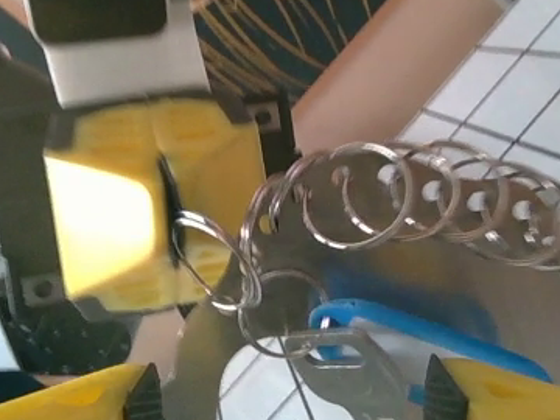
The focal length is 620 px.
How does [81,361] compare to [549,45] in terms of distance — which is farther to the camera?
[549,45]

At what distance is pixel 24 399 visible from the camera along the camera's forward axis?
0.259ft

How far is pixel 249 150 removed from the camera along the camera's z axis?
14.4 cm

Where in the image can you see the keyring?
(490, 238)

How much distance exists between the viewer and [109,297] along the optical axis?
0.469 ft

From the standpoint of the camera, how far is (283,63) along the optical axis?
757 millimetres

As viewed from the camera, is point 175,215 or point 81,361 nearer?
point 175,215

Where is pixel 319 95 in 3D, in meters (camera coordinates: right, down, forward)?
(0.051, -0.146, 0.777)

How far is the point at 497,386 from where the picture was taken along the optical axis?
0.080 meters

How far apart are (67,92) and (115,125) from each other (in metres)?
0.046

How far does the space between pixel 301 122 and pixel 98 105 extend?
23.54 inches

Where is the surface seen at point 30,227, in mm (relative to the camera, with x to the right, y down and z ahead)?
(-78, 5, 192)

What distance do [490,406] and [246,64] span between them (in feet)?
2.319

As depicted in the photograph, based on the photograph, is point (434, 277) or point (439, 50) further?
point (439, 50)

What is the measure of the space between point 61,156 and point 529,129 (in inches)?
19.62

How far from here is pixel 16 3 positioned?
67.5 centimetres

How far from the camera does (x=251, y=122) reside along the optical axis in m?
0.154

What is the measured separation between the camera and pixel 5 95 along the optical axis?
0.841ft

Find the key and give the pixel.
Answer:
(375, 367)
